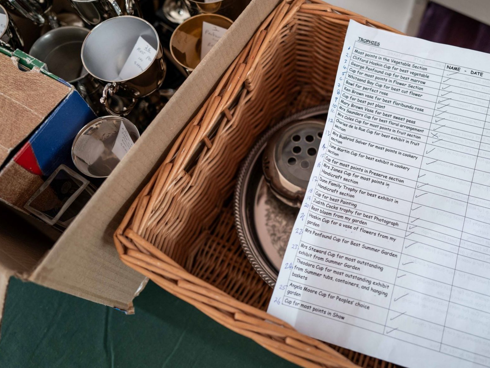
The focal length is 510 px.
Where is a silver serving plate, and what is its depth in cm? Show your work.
Position in the image: (266, 206)
Opposite edges: (257, 272), (280, 121)
Apparent span = sqrt((280 - 257)^2 + (272 - 121)^2) = 153 px
Real span ≈ 18.4 cm
Distance from the camera = focal length * real span / apparent span = 510 * 18.4 / 153 = 61.3 cm
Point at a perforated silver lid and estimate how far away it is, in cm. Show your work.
Position in the image: (292, 159)
Opposite edges: (280, 199), (305, 119)
Apparent span = sqrt((305 - 280)^2 + (199 - 119)^2) = 84 px
Real span ≈ 9.8 cm
Distance from the camera = focal length * real span / apparent span = 510 * 9.8 / 84 = 59.5 cm
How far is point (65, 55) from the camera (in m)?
0.65
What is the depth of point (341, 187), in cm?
52.2
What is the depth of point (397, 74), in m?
0.55
